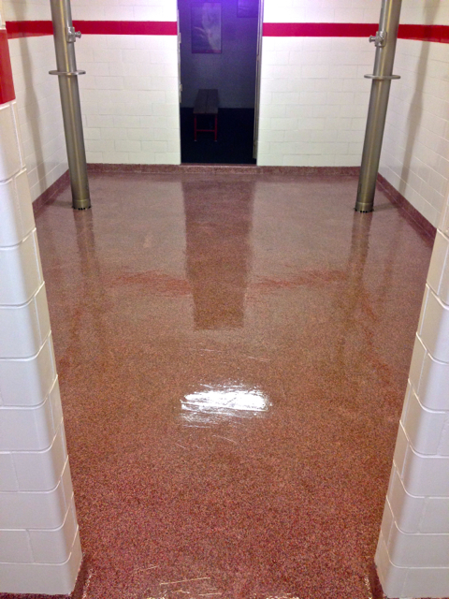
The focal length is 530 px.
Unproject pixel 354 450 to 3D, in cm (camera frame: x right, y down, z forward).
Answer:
(55, 64, 226)

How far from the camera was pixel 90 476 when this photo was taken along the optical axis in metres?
2.11

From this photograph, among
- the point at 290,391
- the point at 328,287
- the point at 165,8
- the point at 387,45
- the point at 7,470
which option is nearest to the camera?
the point at 7,470

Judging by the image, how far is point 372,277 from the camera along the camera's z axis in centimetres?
387

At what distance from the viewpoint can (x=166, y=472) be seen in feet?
7.00

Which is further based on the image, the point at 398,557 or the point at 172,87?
the point at 172,87

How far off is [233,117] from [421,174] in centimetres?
574

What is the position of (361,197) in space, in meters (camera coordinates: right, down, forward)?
(1.33, -0.99, 5.16)

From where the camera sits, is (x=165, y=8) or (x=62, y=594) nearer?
(x=62, y=594)

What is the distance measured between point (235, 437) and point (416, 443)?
1.04 metres

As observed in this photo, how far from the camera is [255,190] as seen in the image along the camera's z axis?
5.89 meters

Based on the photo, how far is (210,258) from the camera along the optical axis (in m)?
4.15

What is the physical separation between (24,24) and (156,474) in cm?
431

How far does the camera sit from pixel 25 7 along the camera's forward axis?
4.73m

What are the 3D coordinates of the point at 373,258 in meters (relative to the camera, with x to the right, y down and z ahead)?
(1.17, -0.32, 4.18)

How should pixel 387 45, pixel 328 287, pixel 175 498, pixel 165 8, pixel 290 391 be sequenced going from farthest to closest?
pixel 165 8
pixel 387 45
pixel 328 287
pixel 290 391
pixel 175 498

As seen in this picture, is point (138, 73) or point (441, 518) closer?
point (441, 518)

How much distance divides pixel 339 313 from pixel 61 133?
404cm

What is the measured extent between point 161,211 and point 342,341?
273 cm

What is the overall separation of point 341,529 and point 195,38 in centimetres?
1044

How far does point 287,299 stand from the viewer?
3541 mm

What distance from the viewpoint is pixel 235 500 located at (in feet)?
6.60

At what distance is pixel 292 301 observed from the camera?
11.5 feet
